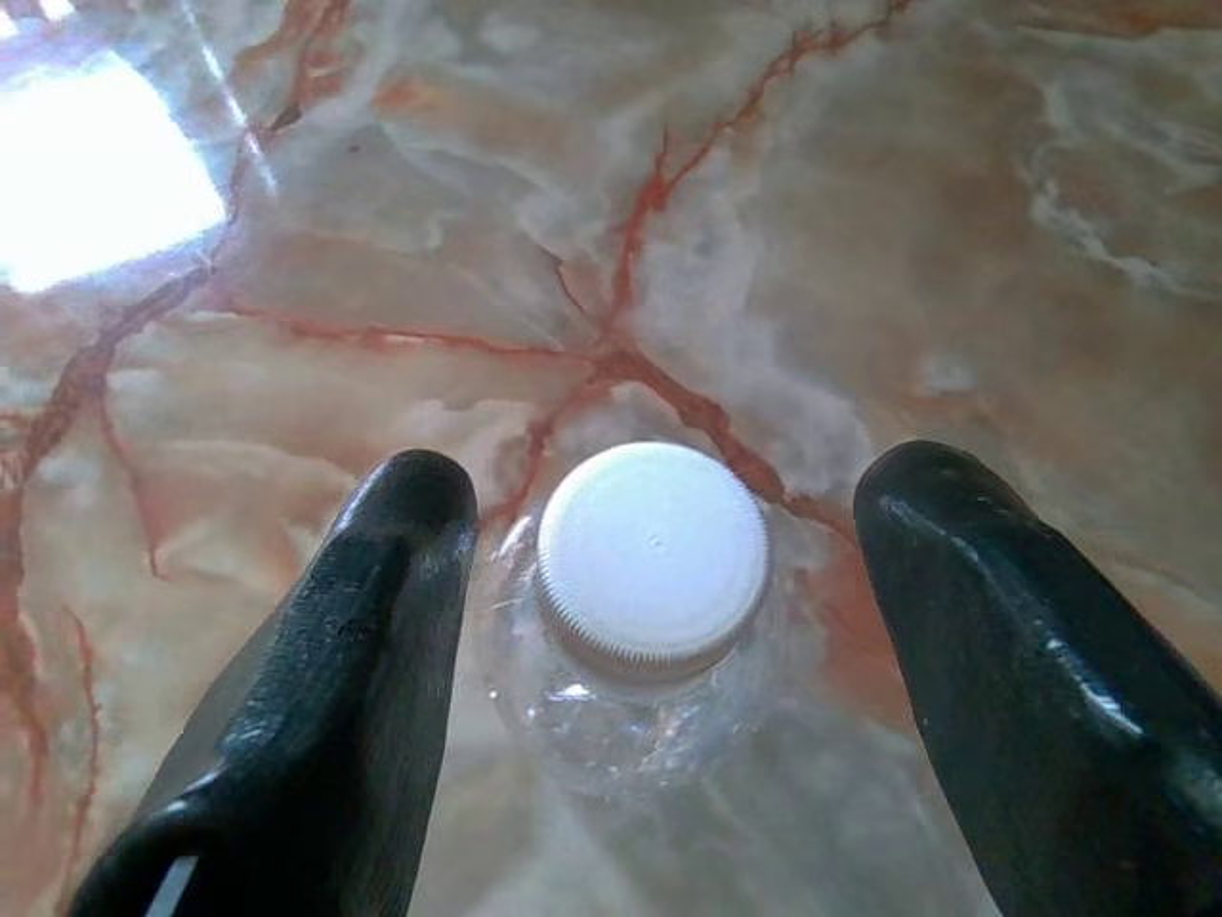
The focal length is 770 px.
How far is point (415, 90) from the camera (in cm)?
32.1
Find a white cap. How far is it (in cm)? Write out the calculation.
Pixel: (653, 553)
Edge pixels: (652, 442), (652, 681)
Size in the image = 681 - 442 = 239 px
Actual size ≈ 3.0 cm
Depth = focal length × actual size / size in the image = 770 × 3.0 / 239 = 9.7 cm
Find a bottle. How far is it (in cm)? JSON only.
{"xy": [631, 669], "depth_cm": 9.2}
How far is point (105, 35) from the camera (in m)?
0.33
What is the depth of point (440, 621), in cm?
8.9
